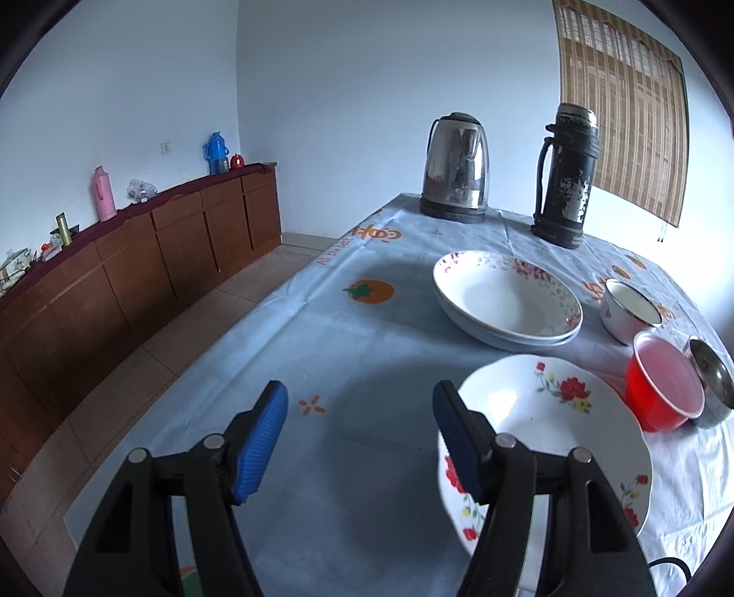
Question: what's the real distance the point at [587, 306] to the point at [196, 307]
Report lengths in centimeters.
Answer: 202.2 centimeters

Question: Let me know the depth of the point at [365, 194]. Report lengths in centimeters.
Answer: 197.4 centimeters

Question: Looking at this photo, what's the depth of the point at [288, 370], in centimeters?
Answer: 22.4 centimeters

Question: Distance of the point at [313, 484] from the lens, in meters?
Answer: 0.148 meters

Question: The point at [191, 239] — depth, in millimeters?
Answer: 1580 millimeters

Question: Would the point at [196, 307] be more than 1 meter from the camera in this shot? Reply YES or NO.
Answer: YES

